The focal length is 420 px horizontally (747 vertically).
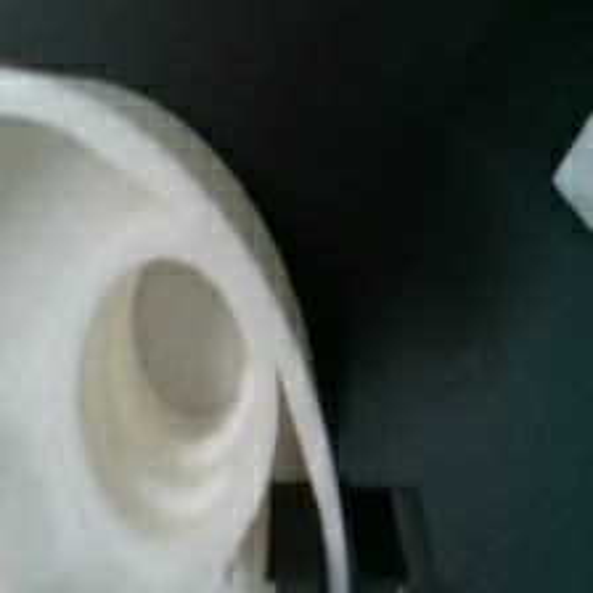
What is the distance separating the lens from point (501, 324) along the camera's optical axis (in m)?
0.100

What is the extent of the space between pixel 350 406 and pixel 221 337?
0.032m

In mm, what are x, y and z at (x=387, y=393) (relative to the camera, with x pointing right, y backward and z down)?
(21, -100, 14)

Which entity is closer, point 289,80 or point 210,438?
point 289,80

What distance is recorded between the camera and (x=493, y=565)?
110 mm

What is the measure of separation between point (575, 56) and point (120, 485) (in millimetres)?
120

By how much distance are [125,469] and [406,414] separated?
7.0 centimetres

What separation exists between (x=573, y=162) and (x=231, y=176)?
76mm

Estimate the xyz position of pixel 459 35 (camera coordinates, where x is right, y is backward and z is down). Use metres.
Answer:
(0.034, -0.090, -0.031)

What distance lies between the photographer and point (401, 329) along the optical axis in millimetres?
98

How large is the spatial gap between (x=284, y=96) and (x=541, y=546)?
0.094 m

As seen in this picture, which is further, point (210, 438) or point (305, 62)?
point (210, 438)

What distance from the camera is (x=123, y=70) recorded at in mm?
84

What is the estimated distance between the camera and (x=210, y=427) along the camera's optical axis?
4.27 inches

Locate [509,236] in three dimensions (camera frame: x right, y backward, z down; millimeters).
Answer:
(48, -97, -7)

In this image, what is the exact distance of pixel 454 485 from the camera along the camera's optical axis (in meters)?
0.106

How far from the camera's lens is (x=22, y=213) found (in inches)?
3.82

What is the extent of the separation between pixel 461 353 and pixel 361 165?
0.036m

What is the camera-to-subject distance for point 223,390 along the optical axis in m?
0.106

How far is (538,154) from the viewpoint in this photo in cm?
9.5
